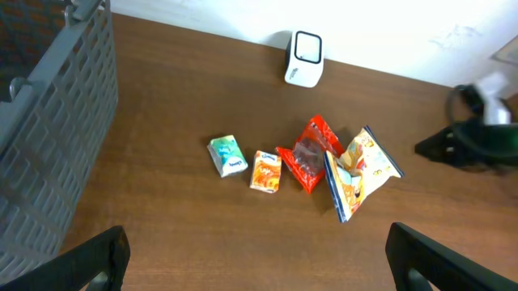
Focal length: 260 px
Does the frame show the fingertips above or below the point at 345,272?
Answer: above
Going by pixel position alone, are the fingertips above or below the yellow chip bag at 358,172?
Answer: below
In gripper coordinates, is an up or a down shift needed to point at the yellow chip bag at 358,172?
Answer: down
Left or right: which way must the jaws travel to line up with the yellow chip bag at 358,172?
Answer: right
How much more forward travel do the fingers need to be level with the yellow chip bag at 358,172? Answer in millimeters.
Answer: 358
